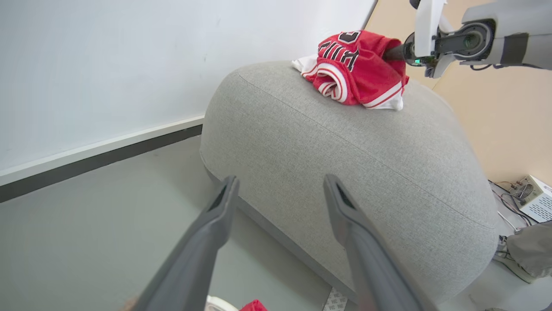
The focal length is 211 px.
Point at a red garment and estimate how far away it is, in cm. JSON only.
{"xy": [358, 65], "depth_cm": 33.7}
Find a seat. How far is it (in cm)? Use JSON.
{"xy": [345, 151], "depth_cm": 31.8}
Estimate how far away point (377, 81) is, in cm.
34.2
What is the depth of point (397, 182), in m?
0.30
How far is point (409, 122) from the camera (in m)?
0.38
